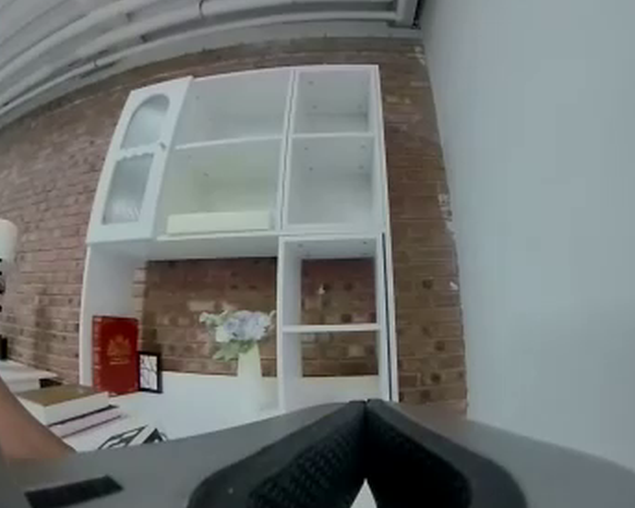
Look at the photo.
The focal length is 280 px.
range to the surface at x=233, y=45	147 cm
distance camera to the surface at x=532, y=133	50 cm
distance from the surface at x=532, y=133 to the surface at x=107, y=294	141 cm
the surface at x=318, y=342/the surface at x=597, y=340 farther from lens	the surface at x=318, y=342
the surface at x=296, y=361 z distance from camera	83 cm
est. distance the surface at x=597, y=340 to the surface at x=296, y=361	77 cm
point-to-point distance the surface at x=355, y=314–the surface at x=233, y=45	168 cm
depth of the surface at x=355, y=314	100 cm
